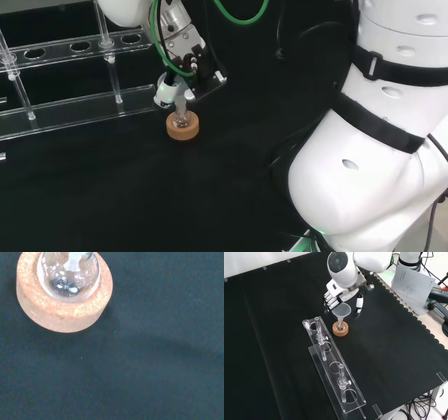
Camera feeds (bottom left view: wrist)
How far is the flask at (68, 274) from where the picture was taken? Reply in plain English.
Around 20.8 cm.
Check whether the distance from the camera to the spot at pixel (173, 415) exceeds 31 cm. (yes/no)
no
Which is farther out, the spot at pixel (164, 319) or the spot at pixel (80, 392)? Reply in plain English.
I'd go with the spot at pixel (164, 319).
